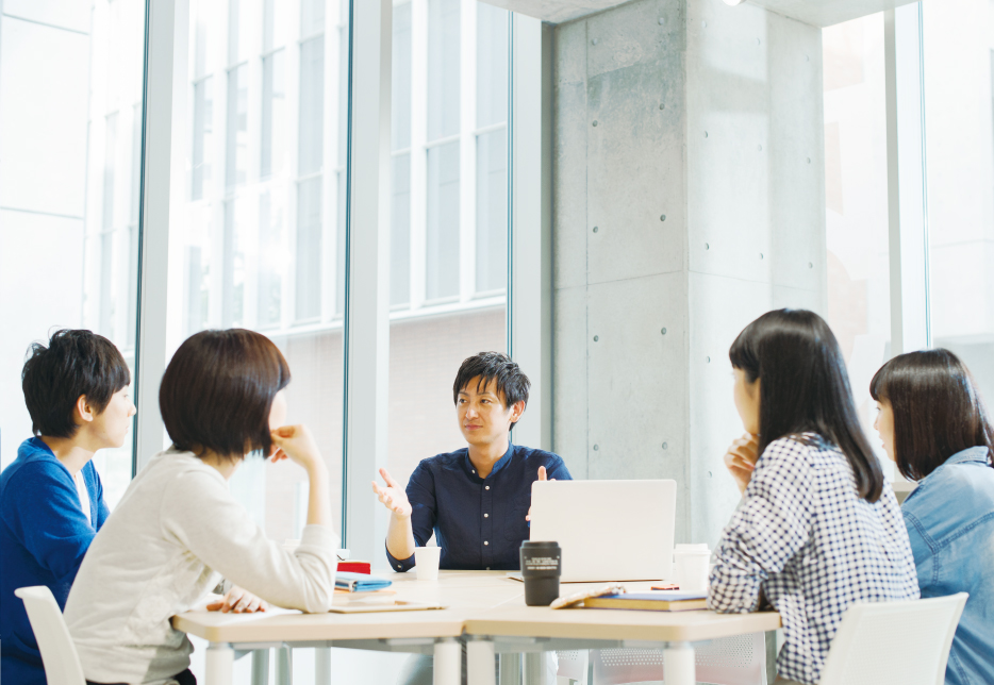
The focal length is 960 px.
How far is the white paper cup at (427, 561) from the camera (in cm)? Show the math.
Edges: (427, 546), (427, 580)
Real size ≈ 9.0 cm
Size in pixels = 580 − 546 = 34 px
Depth = focal length × real size / size in pixels = 960 × 9.0 / 34 = 254.1 cm
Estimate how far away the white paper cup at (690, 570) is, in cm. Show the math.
Edges: (692, 543), (692, 590)
Real size ≈ 10.8 cm
Size in pixels = 590 − 543 = 47 px
Depth = focal length × real size / size in pixels = 960 × 10.8 / 47 = 220.6 cm
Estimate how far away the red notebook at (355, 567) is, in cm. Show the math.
Edges: (337, 565), (370, 568)
Real size ≈ 8.7 cm
Size in pixels = √((370 − 337)² + (568 − 565)²) = 33 px
Depth = focal length × real size / size in pixels = 960 × 8.7 / 33 = 253.1 cm
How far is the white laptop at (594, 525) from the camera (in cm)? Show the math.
Edges: (529, 528), (674, 528)
Real size ≈ 34.4 cm
Size in pixels = 674 − 529 = 145 px
Depth = focal length × real size / size in pixels = 960 × 34.4 / 145 = 227.8 cm
